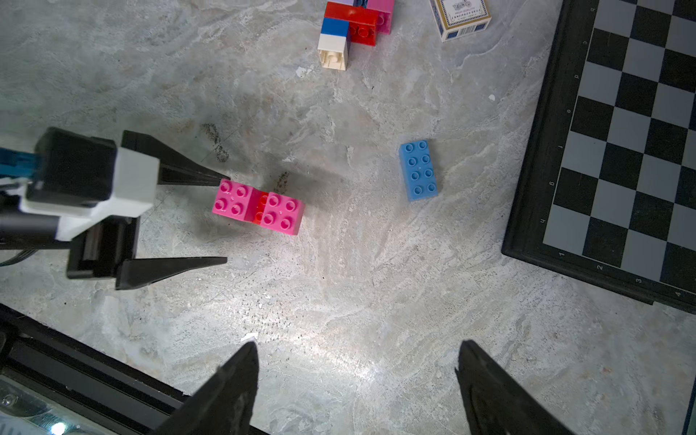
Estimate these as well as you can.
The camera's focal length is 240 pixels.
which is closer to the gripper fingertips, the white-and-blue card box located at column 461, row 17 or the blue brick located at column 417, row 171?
The blue brick
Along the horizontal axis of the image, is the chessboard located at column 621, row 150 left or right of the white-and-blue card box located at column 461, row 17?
Right
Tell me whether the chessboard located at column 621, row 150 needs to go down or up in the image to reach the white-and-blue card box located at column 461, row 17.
Up
